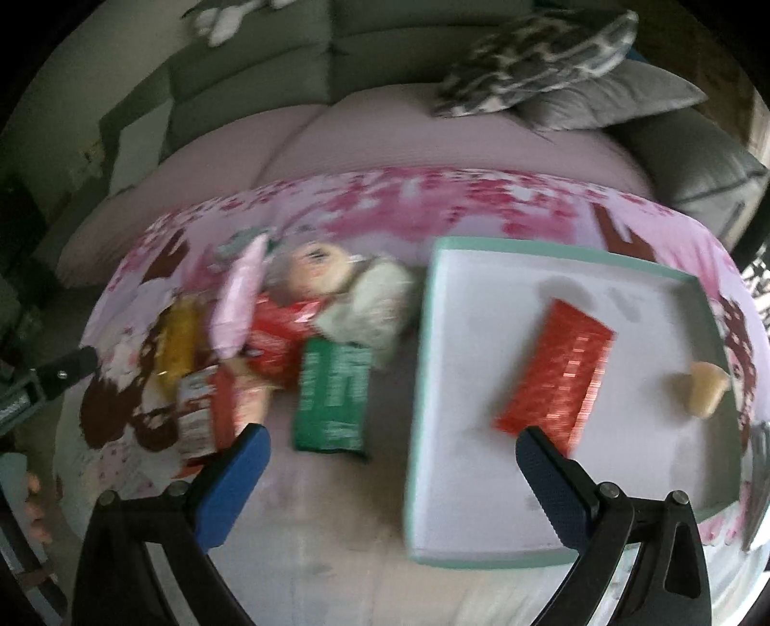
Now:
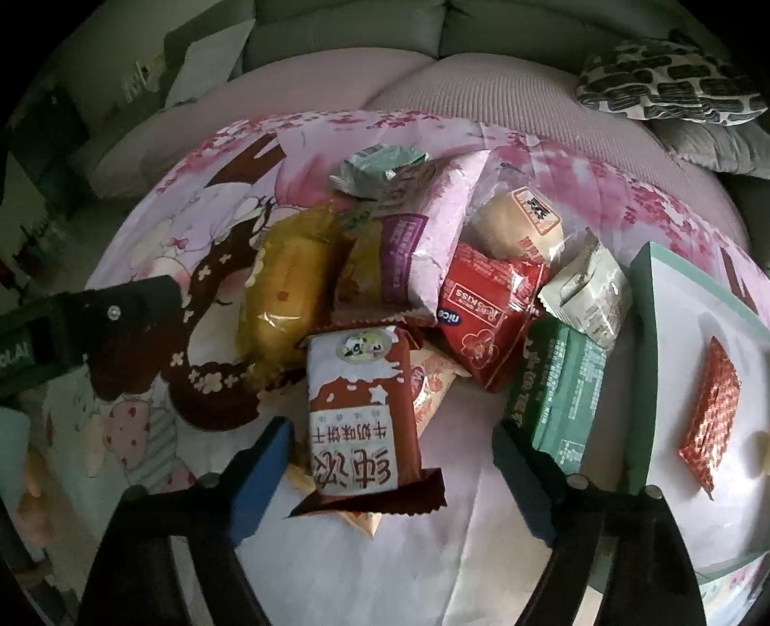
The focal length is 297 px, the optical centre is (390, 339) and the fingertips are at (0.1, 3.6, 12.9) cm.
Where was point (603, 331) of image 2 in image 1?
[379, 333]
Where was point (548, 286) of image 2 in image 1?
[325, 312]
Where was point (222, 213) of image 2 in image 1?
[151, 304]
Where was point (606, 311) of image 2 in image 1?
[380, 316]
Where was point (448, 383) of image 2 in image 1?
[267, 395]
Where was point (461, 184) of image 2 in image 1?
[242, 268]
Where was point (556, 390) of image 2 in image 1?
[315, 387]
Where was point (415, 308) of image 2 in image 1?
[217, 354]
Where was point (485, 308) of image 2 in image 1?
[276, 341]
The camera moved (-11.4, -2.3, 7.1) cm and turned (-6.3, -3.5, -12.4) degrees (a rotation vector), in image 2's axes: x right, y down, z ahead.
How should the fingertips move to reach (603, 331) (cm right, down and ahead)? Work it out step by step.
In image 1: (379, 333)
Lens distortion: too large to triangulate
Depth ≈ 13.7 cm
Right of the camera ≈ 12.1 cm
Down from the camera ≈ -0.5 cm
From the fingertips = (right, down, depth) - fingertips = (12.1, -0.5, 13.7) - (0.1, 3.6, 12.9) = (12.0, -4.1, 0.8) cm
Between the fingers? no
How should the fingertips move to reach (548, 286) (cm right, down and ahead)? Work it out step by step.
In image 1: (325, 312)
Lens distortion: too large to triangulate
Depth ≈ 14.0 cm
Right of the camera ≈ 8.4 cm
Down from the camera ≈ -2.8 cm
From the fingertips = (right, down, depth) - fingertips = (8.4, -2.8, 14.0) - (0.1, 3.6, 12.9) = (8.3, -6.4, 1.1) cm
Between the fingers? no
